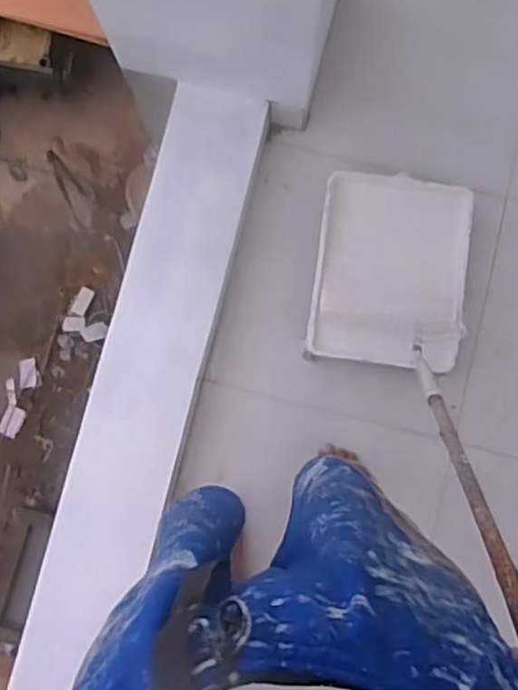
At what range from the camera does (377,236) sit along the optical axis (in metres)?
1.206

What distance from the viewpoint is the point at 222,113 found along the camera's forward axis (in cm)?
120.8

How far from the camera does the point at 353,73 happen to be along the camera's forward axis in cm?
136.3

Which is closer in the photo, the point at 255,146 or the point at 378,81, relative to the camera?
the point at 255,146

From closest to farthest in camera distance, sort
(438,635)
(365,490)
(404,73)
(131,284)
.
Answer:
(438,635)
(365,490)
(131,284)
(404,73)

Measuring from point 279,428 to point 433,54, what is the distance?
81.8 cm

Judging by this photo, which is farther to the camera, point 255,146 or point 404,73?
point 404,73

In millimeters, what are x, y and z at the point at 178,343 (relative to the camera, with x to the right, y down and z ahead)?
(-142, -7, 1218)

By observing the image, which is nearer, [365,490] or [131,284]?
[365,490]

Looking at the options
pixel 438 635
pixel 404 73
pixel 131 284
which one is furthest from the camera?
pixel 404 73

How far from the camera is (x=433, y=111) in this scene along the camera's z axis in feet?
4.484

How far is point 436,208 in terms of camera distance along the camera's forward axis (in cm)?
120.4

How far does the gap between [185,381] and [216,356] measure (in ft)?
0.373

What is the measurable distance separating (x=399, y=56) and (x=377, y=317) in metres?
0.564

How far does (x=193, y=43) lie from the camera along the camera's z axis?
1.178 meters

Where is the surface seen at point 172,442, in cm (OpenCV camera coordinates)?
(-15.1, 16.8, 121.8)

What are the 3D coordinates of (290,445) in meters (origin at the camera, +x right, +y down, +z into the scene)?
(0.062, 0.185, 1.301)

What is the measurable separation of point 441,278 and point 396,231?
11.5 cm

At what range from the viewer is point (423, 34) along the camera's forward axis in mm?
1330

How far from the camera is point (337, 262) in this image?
123.2 centimetres

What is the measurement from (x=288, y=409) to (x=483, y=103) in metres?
0.734

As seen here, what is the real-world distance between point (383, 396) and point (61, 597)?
0.668 meters

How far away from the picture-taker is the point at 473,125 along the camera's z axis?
1353mm
